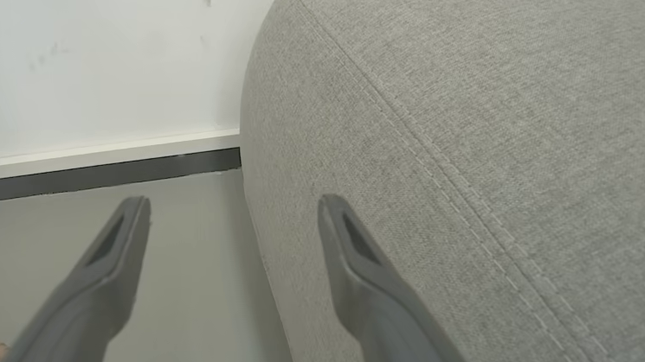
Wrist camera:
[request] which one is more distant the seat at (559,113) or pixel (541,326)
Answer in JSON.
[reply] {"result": "seat at (559,113)"}
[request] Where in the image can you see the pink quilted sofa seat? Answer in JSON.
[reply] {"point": null}
